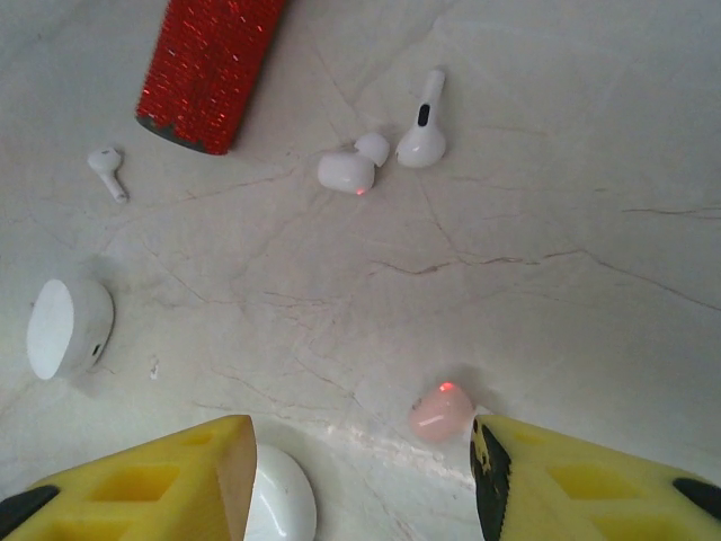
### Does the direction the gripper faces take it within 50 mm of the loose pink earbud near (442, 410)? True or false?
True

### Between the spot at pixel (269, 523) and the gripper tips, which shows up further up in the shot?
The gripper tips

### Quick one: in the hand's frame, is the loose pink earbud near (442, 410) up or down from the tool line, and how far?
Down by 27 mm

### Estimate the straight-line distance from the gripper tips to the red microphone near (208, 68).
144 mm

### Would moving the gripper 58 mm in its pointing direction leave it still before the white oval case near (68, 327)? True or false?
True

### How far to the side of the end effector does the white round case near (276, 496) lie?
Left by 30 mm

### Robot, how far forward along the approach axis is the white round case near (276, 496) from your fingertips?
40 mm

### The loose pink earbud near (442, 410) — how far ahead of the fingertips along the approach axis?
37 mm

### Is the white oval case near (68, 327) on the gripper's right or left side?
Left

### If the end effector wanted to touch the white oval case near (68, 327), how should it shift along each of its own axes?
Left by 150 mm, then down by 53 mm, then forward by 121 mm

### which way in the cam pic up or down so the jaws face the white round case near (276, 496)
Down

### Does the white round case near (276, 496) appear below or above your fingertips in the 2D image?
Below

